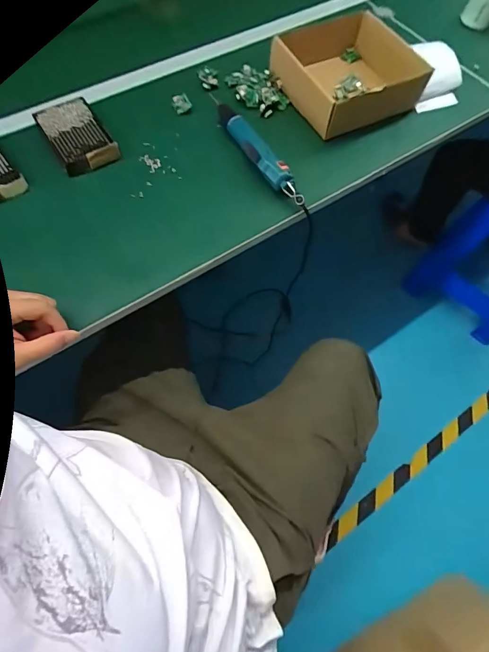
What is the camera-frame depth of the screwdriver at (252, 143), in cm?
59.1
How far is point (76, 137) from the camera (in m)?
0.574
